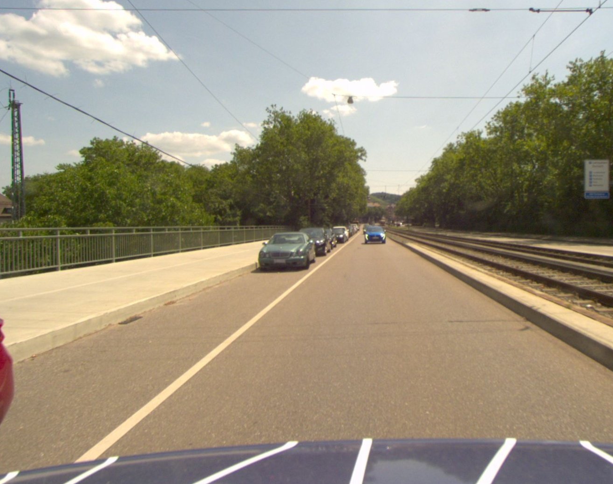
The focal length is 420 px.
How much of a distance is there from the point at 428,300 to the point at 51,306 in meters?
7.18

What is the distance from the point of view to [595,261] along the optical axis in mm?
14073

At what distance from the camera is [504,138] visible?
5209cm

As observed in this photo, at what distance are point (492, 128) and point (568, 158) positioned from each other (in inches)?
930

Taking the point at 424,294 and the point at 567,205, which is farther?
the point at 567,205

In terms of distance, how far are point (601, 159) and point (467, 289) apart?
28.8 meters

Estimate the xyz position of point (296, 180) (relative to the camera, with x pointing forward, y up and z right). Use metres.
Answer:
(51.83, 7.44, -0.81)

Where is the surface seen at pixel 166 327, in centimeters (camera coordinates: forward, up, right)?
(780, -146, -232)

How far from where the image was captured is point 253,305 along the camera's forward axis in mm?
9471

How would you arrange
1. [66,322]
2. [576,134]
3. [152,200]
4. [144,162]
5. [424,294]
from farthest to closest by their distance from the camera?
[144,162] → [576,134] → [152,200] → [424,294] → [66,322]

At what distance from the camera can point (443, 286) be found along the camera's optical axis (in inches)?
413

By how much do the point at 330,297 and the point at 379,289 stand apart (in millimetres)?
1462

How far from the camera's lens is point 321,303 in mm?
9269

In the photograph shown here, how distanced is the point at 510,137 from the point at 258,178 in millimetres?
30826

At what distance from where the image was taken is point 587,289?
8.48 meters

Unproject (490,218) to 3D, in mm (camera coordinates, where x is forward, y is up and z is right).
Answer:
(71629, 4077, 33008)

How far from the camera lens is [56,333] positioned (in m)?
6.53

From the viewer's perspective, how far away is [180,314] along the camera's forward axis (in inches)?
347

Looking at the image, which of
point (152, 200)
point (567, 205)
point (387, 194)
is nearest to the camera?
point (152, 200)

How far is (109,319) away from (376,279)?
712 centimetres

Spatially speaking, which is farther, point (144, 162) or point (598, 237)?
point (144, 162)

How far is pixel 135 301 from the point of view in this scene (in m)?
9.10
